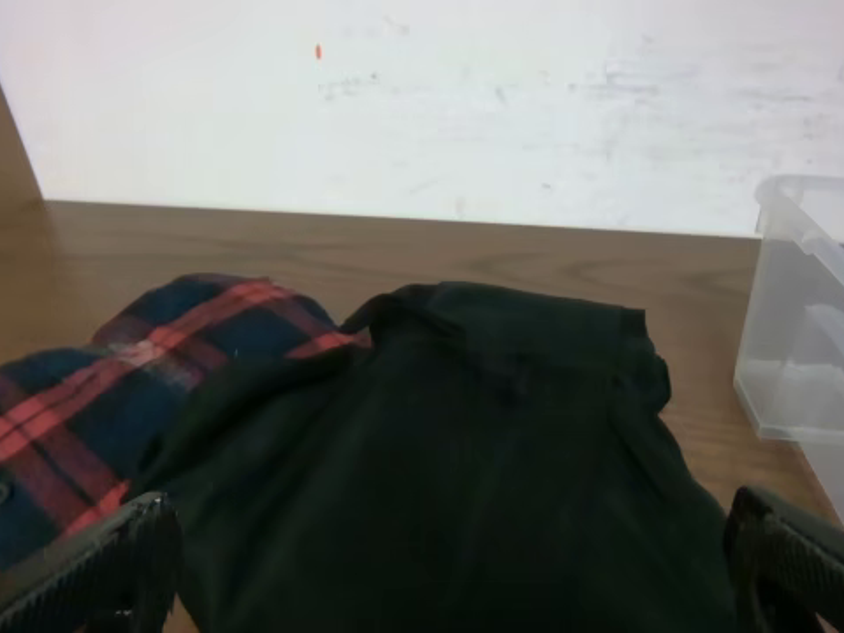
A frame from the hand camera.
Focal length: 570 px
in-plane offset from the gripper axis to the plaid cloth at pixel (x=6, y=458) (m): left by 0.195; down by 0.096
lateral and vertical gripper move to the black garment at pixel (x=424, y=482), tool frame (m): left by 0.007; down by 0.109
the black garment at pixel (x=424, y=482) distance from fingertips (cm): 17.0
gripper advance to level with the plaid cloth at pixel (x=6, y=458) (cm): 12.9
